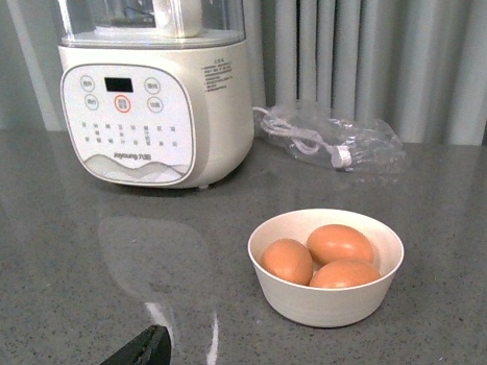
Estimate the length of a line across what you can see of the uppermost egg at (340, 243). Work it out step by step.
Physical size ≈ 5.5 cm
Endpoints: (307, 245), (372, 243)
Size in pixels = √((372 − 307)² + (245 − 243)²) = 65 px
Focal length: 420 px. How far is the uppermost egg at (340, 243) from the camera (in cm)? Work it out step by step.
Depth = focal length × physical size ÷ size in pixels = 420 × 5.5 ÷ 65 = 35.5 cm
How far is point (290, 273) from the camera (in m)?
0.309
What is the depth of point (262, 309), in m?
0.328
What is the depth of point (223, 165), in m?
0.508
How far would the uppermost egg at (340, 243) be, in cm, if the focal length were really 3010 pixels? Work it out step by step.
Depth = focal length × physical size ÷ size in pixels = 3010 × 5.5 ÷ 65 = 254.7 cm
